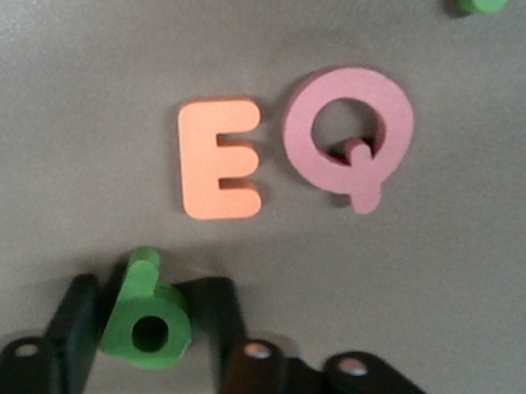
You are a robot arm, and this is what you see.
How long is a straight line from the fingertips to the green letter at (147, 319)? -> 1.2 cm
